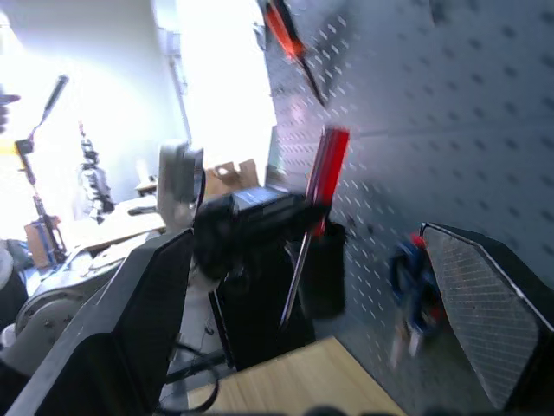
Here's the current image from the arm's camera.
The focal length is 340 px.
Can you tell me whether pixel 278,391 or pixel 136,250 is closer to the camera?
Pixel 136,250
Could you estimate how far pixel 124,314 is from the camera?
6.4 centimeters
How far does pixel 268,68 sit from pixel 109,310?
63.7 centimeters
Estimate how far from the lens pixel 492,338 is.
7.3 centimeters
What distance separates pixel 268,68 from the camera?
63.4 centimeters
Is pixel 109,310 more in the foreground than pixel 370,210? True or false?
True
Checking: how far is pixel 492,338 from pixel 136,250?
8.4 centimeters
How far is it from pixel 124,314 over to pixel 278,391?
58.0 centimeters
